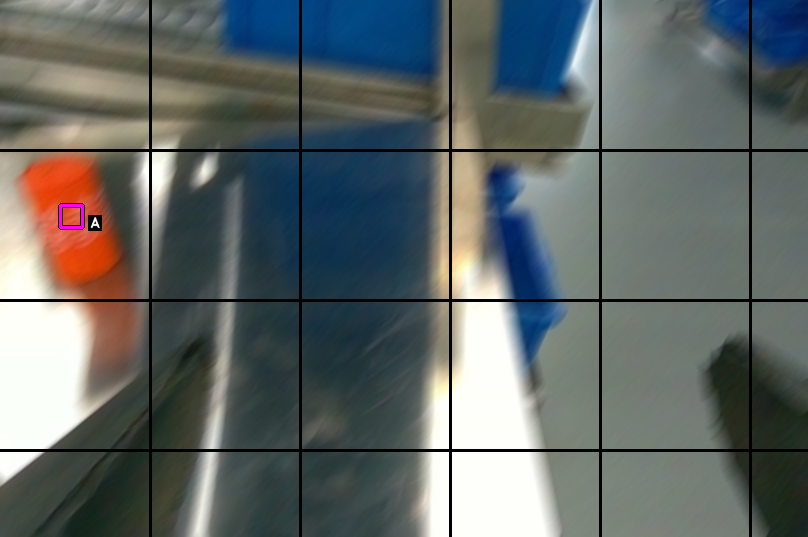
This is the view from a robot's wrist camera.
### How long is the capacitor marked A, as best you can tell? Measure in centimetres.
9.3

